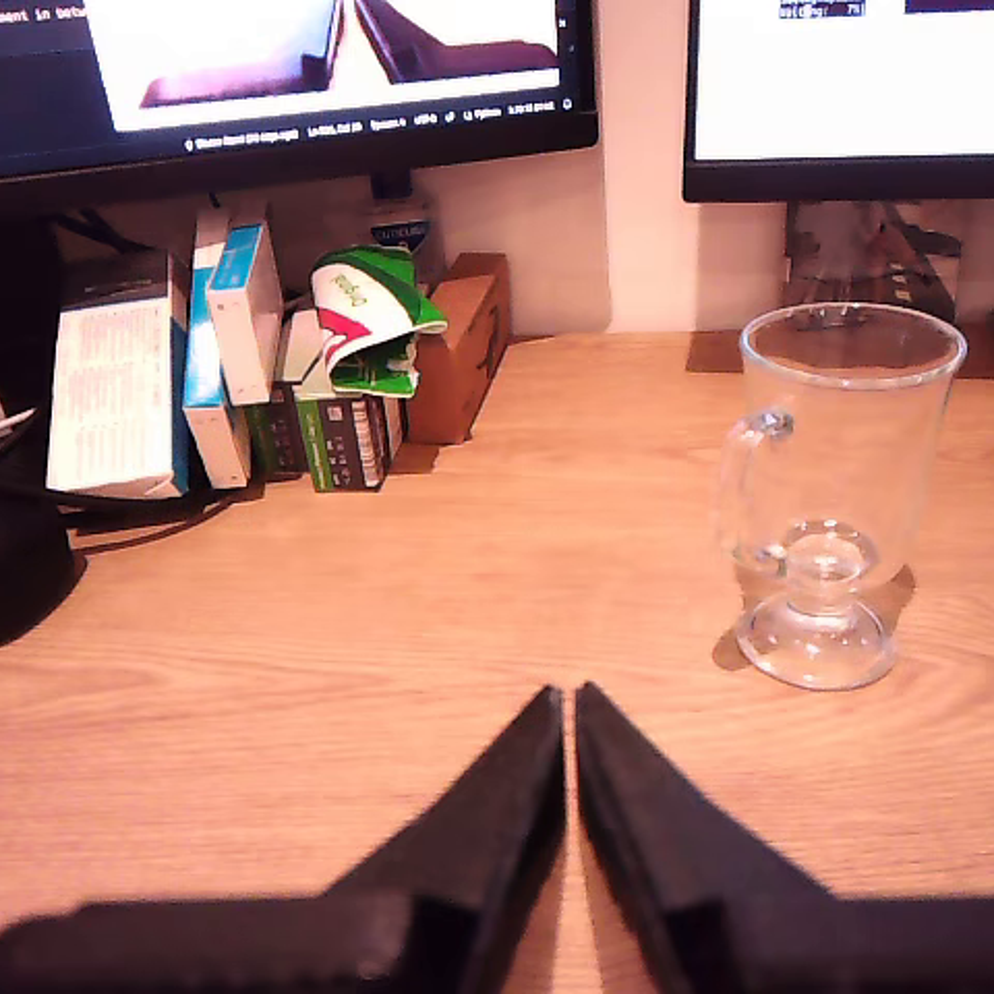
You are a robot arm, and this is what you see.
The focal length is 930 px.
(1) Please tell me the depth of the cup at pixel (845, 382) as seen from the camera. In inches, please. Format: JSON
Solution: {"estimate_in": 9.8}
